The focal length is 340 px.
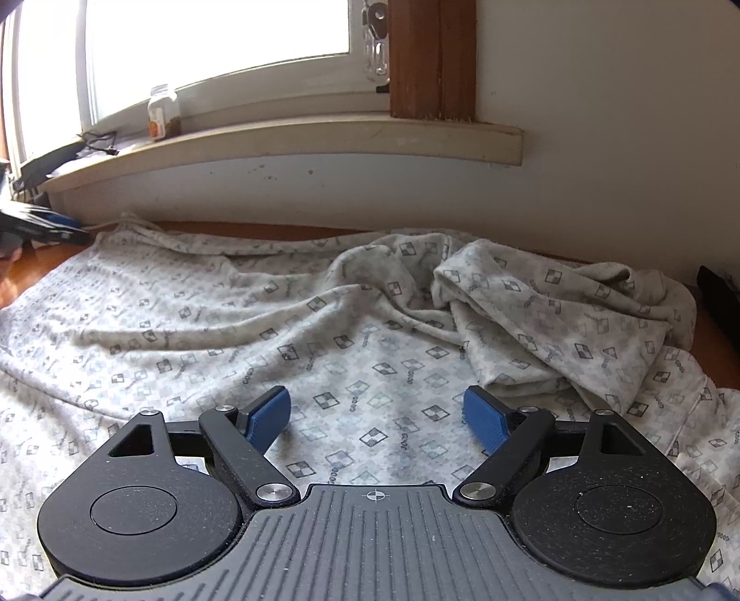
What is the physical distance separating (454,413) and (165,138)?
48.8cm

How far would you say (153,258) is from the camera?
287 mm

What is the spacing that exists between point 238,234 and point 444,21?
0.290m

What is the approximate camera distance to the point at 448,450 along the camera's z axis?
13.6 cm

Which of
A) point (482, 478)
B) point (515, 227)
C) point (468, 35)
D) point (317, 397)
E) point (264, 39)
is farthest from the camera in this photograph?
point (264, 39)

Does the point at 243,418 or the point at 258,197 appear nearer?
the point at 243,418

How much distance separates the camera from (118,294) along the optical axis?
23.8 centimetres

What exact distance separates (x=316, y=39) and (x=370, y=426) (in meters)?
0.446

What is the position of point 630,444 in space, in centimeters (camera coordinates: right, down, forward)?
(6.4, 3.5, 6.6)

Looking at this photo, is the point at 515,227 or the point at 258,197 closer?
the point at 515,227

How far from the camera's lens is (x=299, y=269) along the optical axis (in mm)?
253

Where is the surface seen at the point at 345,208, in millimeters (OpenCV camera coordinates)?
(-32, -97, 330)

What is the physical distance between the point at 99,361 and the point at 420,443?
8.36 inches

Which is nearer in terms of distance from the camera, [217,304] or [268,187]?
[217,304]

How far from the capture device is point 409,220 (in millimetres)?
319

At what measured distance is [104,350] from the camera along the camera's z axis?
0.185 m

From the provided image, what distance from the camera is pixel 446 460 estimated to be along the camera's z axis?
5.22 inches

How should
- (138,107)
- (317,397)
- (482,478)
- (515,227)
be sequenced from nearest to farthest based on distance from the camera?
(482,478), (317,397), (515,227), (138,107)

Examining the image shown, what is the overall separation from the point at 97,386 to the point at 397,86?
309 mm

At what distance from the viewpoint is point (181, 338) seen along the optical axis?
19.2 cm

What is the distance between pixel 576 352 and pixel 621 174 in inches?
7.50

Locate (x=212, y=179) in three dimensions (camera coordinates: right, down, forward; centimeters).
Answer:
(-19.2, -14.7, 34.9)

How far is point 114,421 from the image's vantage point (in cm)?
13.4
